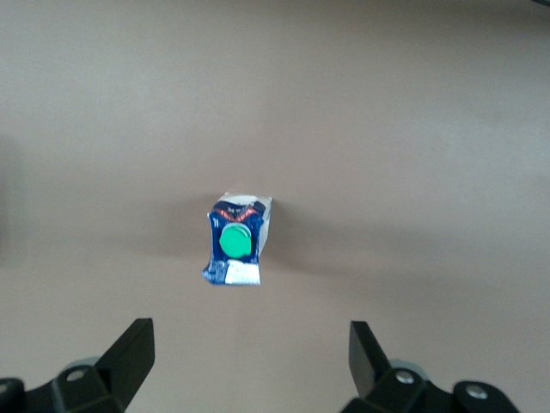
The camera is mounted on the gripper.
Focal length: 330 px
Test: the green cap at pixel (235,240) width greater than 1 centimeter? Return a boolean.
true
